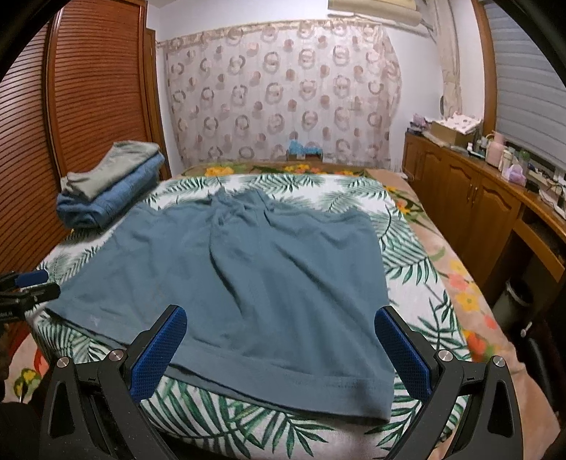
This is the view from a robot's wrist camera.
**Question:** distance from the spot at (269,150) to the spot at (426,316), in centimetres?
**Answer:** 213.4

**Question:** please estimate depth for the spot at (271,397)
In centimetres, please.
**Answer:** 14.5

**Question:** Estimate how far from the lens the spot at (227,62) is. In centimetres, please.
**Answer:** 167.4

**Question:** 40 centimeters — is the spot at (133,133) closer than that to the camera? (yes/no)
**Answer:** No.

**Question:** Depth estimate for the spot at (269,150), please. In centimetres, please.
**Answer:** 212.9

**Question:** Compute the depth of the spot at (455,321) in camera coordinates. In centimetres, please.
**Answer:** 18.4

